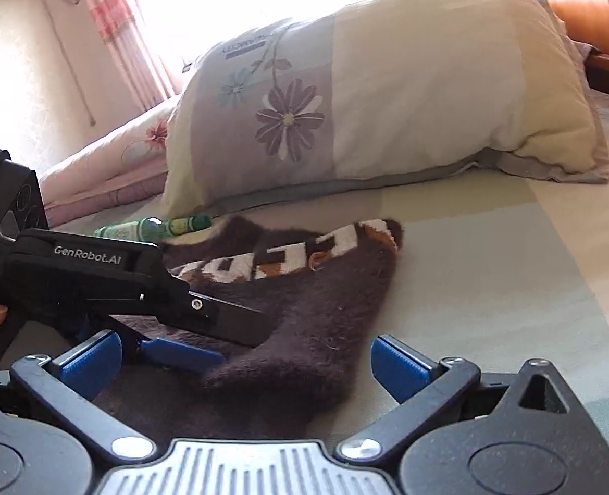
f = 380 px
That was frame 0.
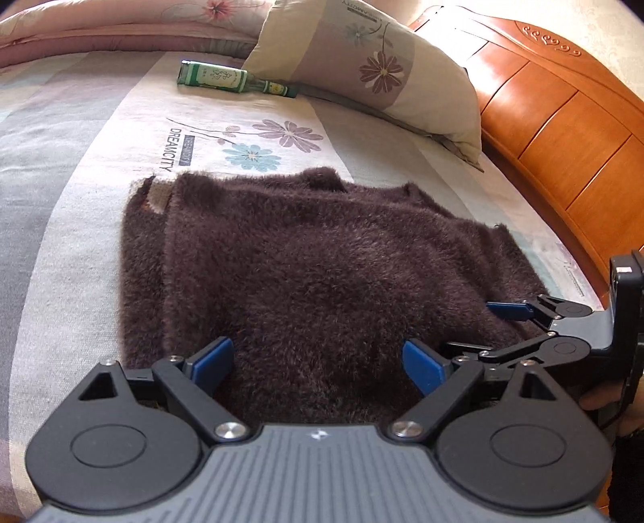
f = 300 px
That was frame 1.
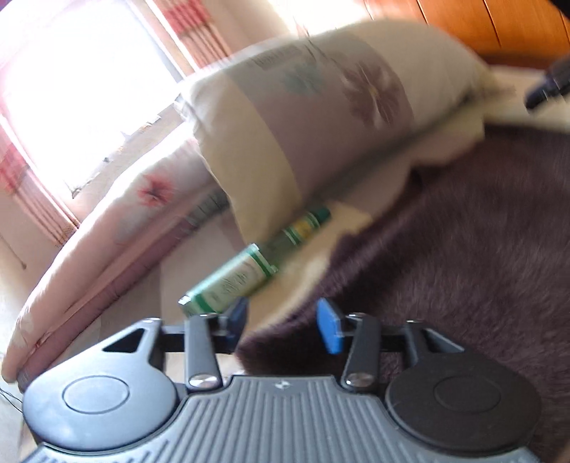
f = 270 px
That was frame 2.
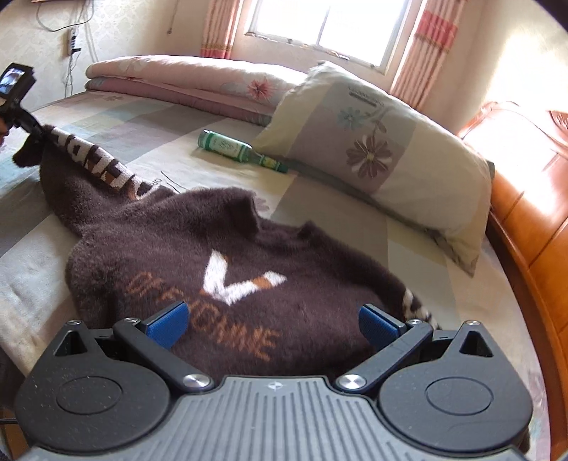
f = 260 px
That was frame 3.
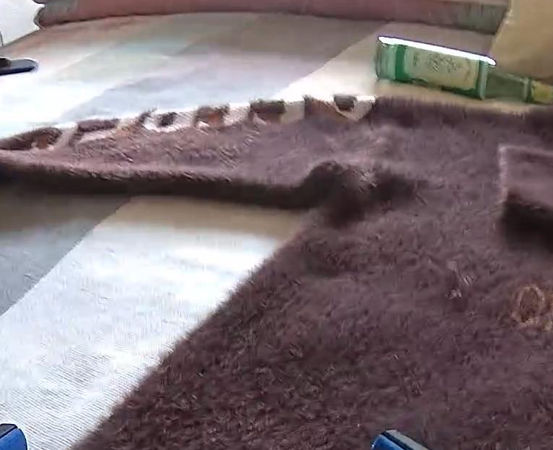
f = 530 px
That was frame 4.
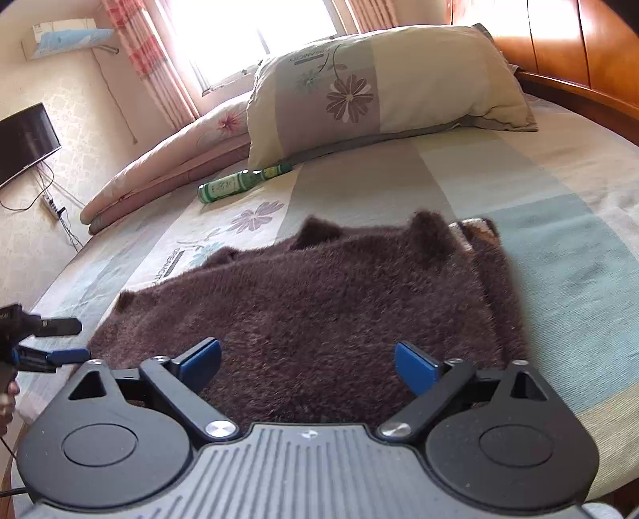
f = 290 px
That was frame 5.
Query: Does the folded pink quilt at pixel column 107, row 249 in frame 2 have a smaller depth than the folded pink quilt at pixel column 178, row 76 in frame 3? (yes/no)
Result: yes
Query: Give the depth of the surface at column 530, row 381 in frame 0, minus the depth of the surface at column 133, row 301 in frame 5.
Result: -29.7 centimeters
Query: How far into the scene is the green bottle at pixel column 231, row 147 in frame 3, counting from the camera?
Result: 62.9 centimeters
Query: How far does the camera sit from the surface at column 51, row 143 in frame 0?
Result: 212.5 centimeters
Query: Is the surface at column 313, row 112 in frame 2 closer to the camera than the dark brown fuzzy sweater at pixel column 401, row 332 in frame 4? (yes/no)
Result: no
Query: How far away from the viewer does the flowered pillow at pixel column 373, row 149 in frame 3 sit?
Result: 57.6 centimeters
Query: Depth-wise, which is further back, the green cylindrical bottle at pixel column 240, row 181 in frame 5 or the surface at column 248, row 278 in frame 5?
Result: the green cylindrical bottle at pixel column 240, row 181 in frame 5
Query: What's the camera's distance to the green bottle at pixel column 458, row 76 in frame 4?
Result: 57.3 centimeters
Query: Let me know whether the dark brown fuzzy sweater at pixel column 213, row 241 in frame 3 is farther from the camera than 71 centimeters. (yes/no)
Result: no
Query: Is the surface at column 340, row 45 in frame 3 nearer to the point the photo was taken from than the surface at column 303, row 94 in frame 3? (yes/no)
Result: no
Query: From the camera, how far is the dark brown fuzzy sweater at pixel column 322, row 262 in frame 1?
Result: 21.8 centimeters
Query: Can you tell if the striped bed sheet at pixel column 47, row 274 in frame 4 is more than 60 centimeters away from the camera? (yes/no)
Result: no
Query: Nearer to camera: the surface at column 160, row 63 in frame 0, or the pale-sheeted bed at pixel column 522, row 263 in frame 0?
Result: the pale-sheeted bed at pixel column 522, row 263 in frame 0
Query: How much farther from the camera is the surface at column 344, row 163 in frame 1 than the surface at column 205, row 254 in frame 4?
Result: 8.9 centimeters
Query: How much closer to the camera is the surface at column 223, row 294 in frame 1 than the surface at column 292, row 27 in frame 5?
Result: 178.6 centimeters
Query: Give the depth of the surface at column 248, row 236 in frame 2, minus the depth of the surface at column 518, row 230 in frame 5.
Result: 16.2 centimeters
